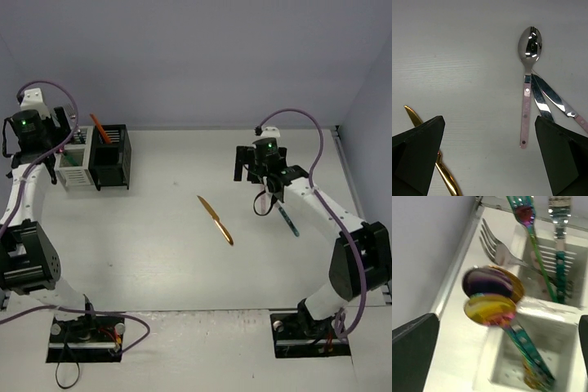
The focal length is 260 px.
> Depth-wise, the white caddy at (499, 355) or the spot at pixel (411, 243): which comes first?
The white caddy at (499, 355).
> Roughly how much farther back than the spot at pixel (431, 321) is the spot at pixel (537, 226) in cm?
30.0cm.
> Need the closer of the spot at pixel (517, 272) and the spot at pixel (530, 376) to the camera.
The spot at pixel (517, 272).
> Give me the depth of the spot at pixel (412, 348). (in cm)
12.1cm.
